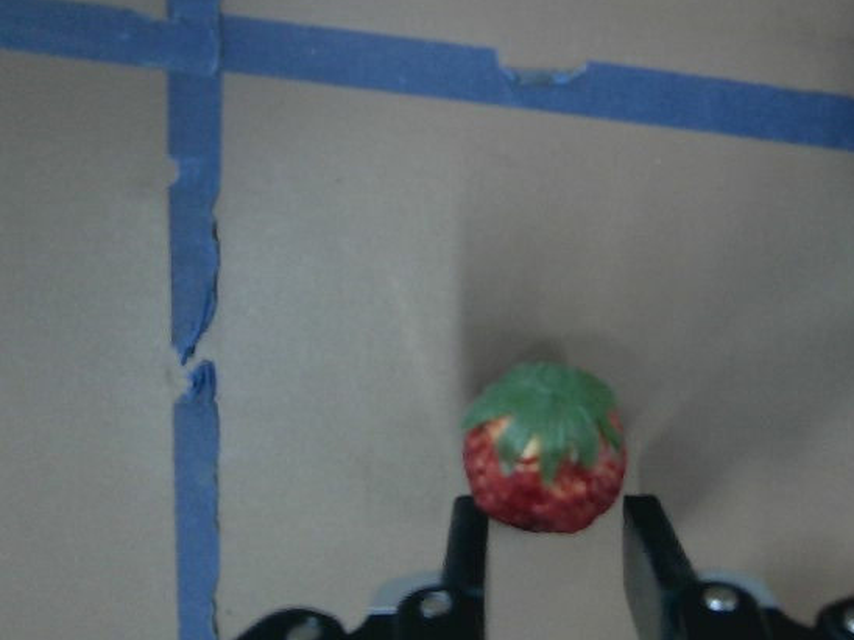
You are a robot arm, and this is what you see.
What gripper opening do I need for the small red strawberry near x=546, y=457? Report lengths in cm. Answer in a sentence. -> Edge to edge, the small red strawberry near x=546, y=457 spans 3.2 cm.
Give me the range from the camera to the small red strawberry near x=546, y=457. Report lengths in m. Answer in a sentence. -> The small red strawberry near x=546, y=457 appears at a camera distance of 0.138 m.
